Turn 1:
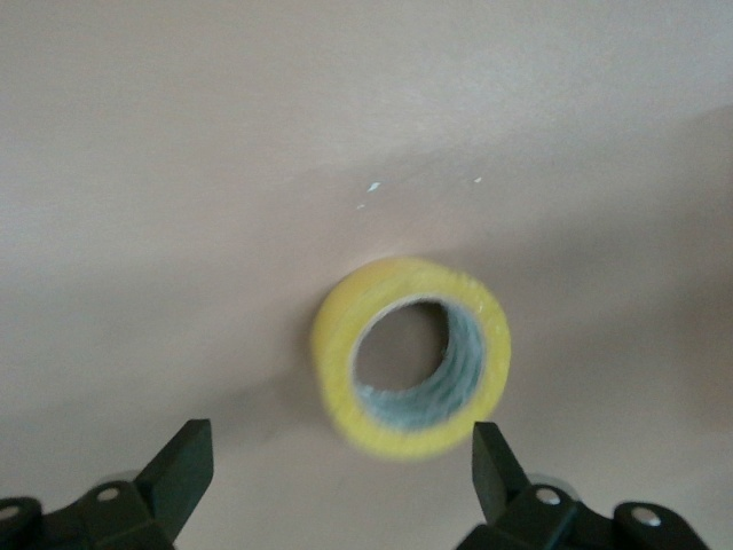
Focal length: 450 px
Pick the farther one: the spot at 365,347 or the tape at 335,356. The spot at 365,347.
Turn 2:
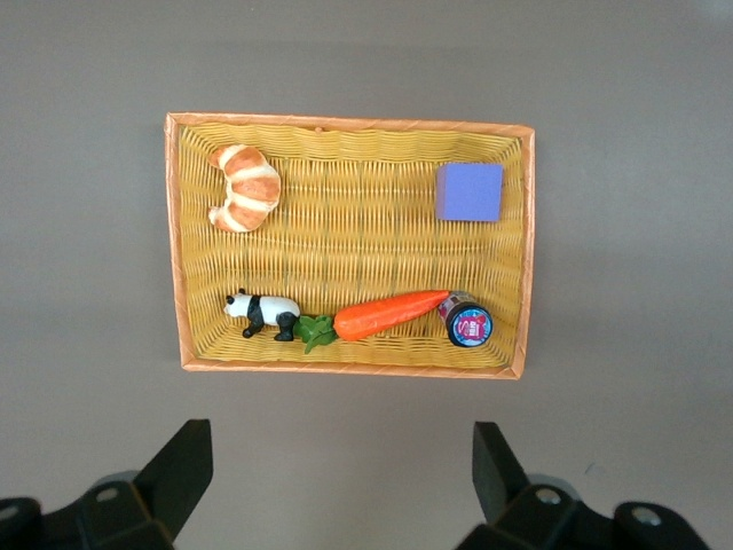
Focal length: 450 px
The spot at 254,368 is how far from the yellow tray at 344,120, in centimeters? 29.0 centimeters.
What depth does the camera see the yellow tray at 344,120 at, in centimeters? 46.8 centimeters.
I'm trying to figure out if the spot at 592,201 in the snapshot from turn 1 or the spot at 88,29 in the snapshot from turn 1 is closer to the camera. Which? The spot at 88,29 in the snapshot from turn 1.
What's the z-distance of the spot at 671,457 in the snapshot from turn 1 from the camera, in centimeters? 35.4 centimeters.
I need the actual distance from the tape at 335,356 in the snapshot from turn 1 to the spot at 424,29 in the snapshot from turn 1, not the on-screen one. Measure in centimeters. 19.2 centimeters.
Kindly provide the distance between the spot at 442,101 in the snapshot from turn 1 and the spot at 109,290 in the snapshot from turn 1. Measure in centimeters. 21.8 centimeters.
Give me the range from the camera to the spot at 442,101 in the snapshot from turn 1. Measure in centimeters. 26.4 centimeters.
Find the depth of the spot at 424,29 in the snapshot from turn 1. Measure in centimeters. 25.5 centimeters.
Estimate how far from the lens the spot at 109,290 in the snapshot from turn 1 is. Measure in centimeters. 24.0 centimeters.
